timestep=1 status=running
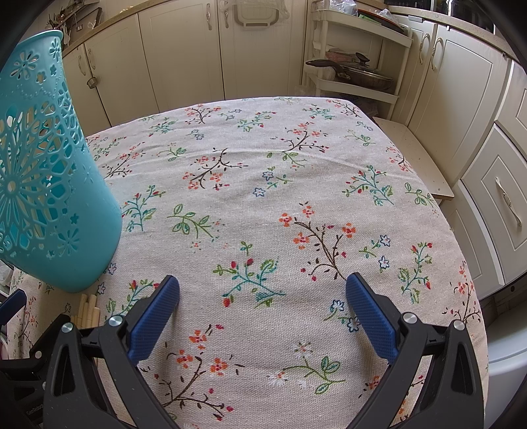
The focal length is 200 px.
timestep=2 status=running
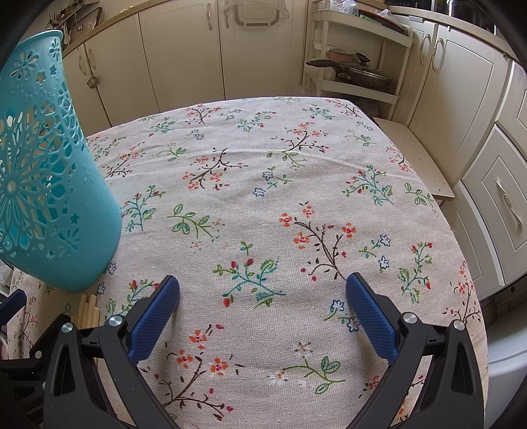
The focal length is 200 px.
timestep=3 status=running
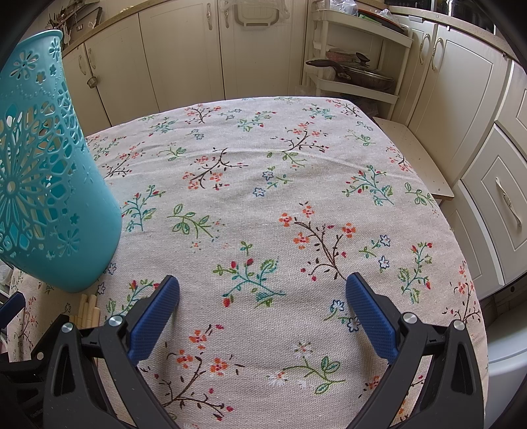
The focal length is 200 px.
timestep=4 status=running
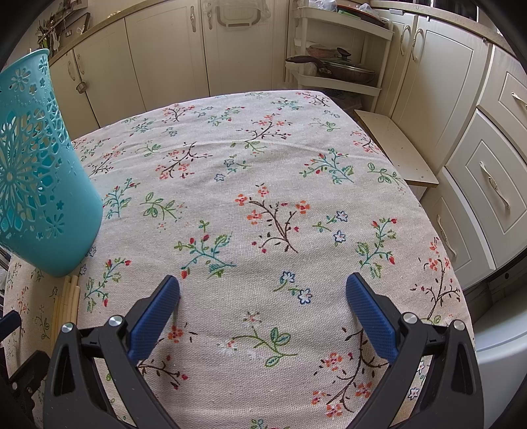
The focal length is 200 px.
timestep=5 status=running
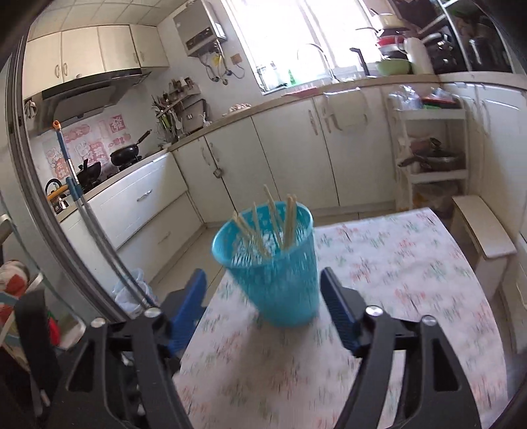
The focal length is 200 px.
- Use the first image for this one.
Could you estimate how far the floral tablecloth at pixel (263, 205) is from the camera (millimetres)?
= 147
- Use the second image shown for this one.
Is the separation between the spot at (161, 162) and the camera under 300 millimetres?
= yes
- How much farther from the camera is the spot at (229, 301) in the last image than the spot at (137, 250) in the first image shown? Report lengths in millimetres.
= 244
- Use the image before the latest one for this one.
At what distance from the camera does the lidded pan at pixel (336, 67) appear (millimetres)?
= 538
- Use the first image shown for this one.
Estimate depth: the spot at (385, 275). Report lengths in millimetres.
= 113
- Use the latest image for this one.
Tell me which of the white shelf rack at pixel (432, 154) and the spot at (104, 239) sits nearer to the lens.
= spot at (104, 239)
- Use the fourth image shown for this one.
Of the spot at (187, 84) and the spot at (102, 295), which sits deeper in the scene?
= spot at (187, 84)
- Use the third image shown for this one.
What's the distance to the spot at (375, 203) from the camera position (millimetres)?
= 147
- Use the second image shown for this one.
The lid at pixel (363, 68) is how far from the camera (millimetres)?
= 531
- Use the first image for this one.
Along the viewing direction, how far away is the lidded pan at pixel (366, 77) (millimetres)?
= 518
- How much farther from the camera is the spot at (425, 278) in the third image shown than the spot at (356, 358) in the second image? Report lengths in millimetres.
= 22
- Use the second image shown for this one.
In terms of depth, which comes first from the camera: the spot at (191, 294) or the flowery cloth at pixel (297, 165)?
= spot at (191, 294)
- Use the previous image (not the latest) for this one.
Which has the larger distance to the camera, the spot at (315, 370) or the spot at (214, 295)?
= spot at (214, 295)
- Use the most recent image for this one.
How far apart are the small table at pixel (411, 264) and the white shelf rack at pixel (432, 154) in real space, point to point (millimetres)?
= 703
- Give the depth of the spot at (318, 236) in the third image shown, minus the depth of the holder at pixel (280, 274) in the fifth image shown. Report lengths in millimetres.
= -80
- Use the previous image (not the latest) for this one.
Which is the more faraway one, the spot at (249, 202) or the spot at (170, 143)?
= spot at (170, 143)
